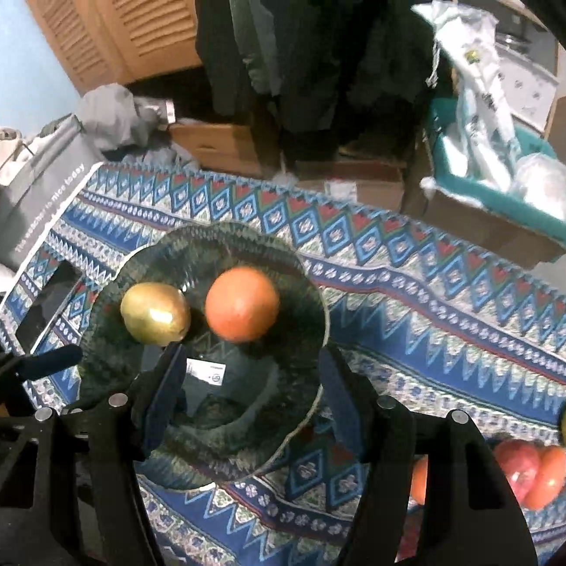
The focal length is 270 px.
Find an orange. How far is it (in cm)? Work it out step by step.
Position in the image: (241, 305)
Edges: (214, 332), (268, 278)
Apparent size = √((268 - 214)² + (332 - 278)²) = 76 px
Actual size ≈ 6.2 cm
Distance = focal length · actual size / apparent size = 270 · 6.2 / 76 = 22.0 cm
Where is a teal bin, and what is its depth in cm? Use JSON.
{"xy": [442, 107], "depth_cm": 33.9}
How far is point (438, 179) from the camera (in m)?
0.325
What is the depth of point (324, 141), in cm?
66.6
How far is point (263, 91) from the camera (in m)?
0.443
